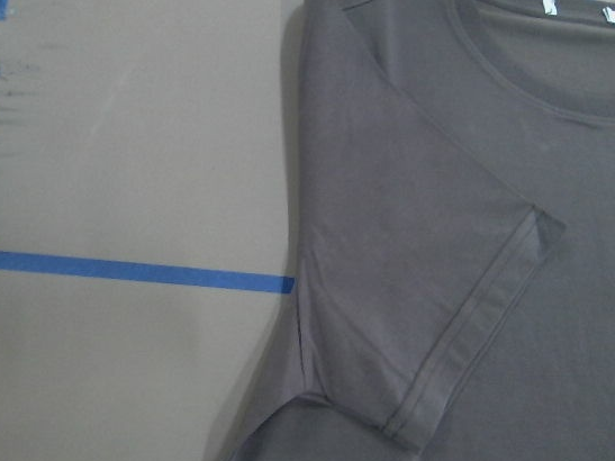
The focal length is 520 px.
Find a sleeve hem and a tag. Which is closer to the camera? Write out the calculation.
Sleeve hem: at (473, 326), depth ≈ 30.6 cm
Tag: at (549, 2), depth ≈ 37.6 cm
Compare the depths: 30.6 < 37.6
Closer to the camera: sleeve hem
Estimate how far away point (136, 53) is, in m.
0.32
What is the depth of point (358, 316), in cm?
29.5
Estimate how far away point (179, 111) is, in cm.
31.0
